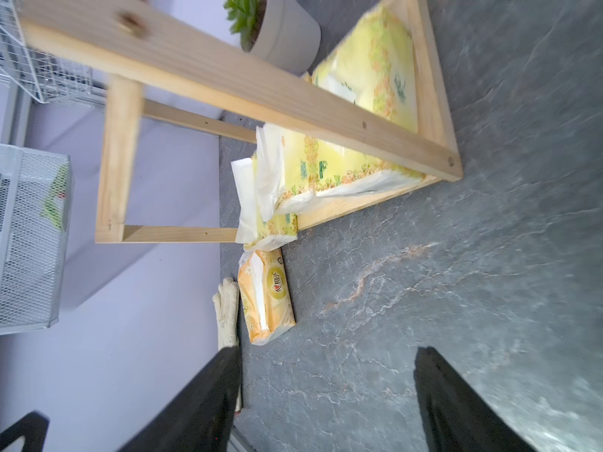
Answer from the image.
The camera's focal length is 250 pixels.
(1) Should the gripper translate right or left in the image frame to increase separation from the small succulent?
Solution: Right.
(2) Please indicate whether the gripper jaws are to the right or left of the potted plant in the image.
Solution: Right.
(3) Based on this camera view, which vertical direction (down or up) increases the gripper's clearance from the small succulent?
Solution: Down.
